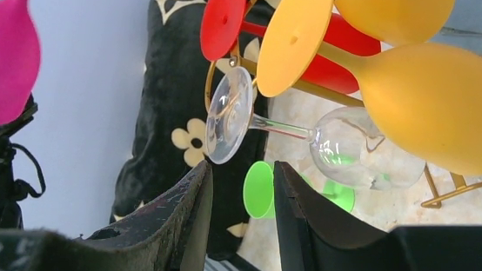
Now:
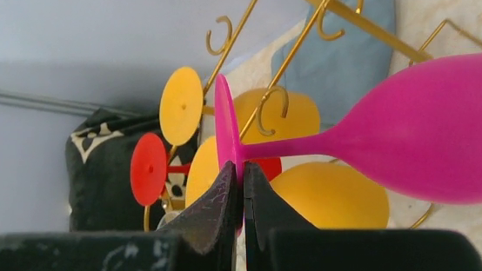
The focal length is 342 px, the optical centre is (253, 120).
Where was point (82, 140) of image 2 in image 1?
[165, 0]
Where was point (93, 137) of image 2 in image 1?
[176, 0]
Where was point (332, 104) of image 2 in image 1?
[463, 3]
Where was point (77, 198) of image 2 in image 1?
[152, 58]
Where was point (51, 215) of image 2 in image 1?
[128, 71]
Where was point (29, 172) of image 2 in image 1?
[113, 24]
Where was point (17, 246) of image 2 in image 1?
on the gripper
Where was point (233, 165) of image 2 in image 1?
on the gripper
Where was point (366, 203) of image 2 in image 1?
out of view
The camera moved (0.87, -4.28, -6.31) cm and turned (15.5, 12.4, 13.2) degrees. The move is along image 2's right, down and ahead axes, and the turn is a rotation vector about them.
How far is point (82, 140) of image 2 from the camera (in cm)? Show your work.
Match in image 1: (165, 0)
Lens distortion: small
Without the rotation = (165, 0) rotated by (-15.5, -12.4, -13.2) degrees = (71, 123)
Parallax in y = 123 - 140 = -17 px
Pixels from centre = 123 - 120 = 3 px
Depth = (focal length * move down - pixels from centre * move ahead) / parallax = (342 * (-4.28) - 3 * (-6.31)) / (-17) = (-1463.76 - (-18.93)) / (-17) = -1444.83 / (-17) = 85.0 cm
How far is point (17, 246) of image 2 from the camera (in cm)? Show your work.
Match in image 1: it moves with the camera, so can't triangulate
Depth by eye ≈ 3.3 cm
